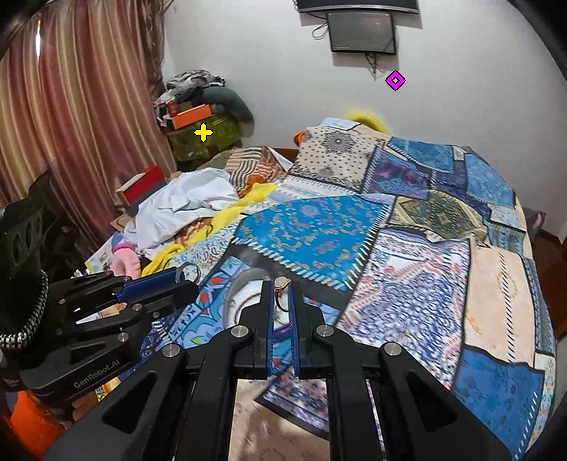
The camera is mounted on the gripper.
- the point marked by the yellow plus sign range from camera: 1.371 metres
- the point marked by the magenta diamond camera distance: 0.922 metres
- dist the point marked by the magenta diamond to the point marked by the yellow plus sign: 1.322 metres
